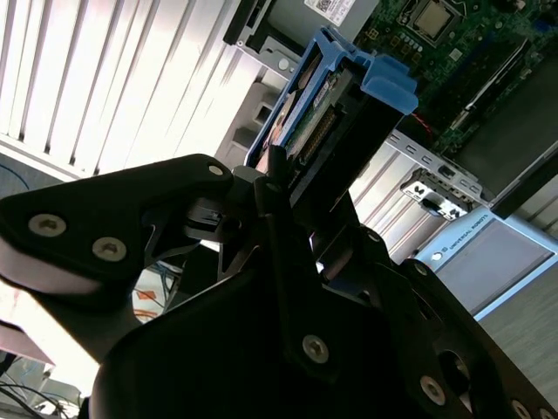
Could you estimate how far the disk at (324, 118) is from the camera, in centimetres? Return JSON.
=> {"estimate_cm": 13.0}
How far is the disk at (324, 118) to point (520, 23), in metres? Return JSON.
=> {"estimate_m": 0.448}
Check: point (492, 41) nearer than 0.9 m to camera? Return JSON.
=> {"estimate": true}
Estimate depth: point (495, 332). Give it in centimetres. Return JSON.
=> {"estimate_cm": 201.7}
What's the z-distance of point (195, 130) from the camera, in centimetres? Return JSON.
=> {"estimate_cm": 52.5}
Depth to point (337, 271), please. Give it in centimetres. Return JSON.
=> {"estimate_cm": 12.2}
